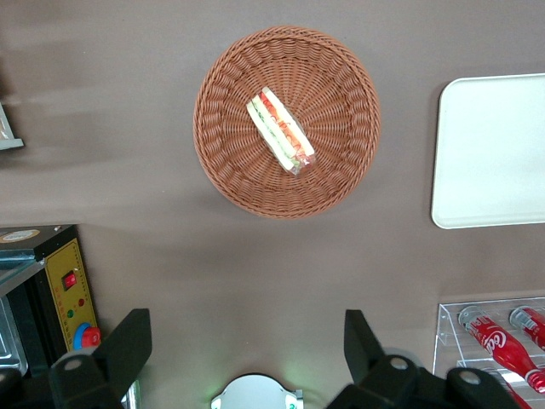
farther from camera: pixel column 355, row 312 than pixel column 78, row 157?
no
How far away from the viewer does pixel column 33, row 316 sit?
roughly 49.2 cm
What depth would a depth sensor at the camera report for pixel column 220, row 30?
roughly 52.5 cm
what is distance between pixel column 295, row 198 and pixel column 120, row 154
roughly 31.7 cm
